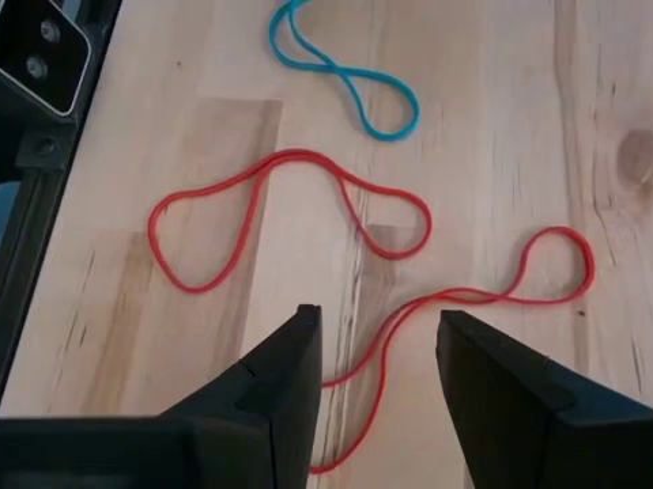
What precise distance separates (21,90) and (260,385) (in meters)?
0.177

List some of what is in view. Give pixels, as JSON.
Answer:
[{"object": "red band", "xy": [480, 296]}]

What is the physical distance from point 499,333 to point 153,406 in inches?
5.53

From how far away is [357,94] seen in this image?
196mm

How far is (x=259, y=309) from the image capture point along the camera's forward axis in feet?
0.583

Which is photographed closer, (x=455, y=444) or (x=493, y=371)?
(x=493, y=371)

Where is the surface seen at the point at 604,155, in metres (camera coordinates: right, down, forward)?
(0.116, -0.037, 0.177)

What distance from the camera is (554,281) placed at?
0.544 ft

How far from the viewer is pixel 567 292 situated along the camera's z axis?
6.46 inches

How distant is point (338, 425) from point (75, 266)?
0.129m

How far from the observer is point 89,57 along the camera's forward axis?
0.208 m

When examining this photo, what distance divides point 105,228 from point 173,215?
31 mm

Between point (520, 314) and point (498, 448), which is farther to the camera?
point (520, 314)

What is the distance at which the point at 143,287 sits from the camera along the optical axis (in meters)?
0.186

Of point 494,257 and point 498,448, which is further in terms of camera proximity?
point 494,257

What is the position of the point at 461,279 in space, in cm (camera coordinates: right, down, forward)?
(5.3, 1.4, 17.1)

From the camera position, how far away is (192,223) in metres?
0.192

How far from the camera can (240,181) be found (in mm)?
194
